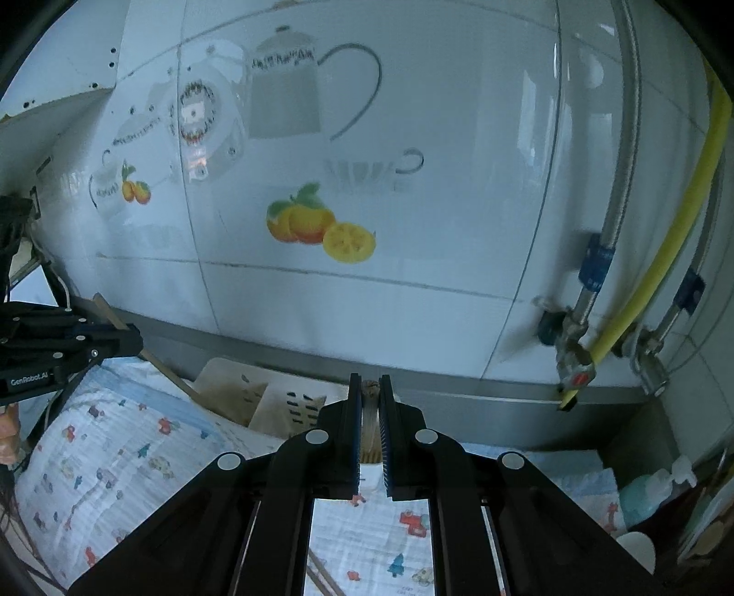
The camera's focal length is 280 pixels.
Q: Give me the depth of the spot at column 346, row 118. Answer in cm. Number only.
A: 17.3
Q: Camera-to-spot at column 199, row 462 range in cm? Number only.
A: 29.3
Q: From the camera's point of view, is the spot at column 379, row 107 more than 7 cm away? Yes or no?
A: yes
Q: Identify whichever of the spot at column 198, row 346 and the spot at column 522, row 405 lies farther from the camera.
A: spot at column 198, row 346
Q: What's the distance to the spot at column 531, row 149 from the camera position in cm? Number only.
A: 15.8
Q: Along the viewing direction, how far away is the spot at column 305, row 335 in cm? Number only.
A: 30.8
